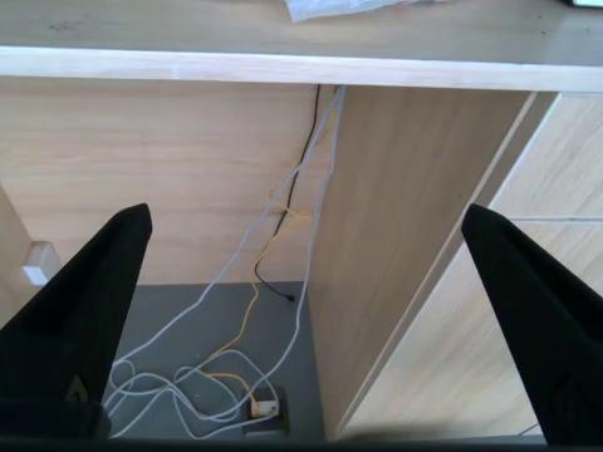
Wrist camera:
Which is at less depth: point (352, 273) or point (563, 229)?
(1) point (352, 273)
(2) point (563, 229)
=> 2
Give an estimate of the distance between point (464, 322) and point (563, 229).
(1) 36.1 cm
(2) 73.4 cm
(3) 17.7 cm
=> 3
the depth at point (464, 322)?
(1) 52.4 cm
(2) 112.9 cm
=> 1
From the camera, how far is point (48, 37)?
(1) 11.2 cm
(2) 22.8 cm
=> 2
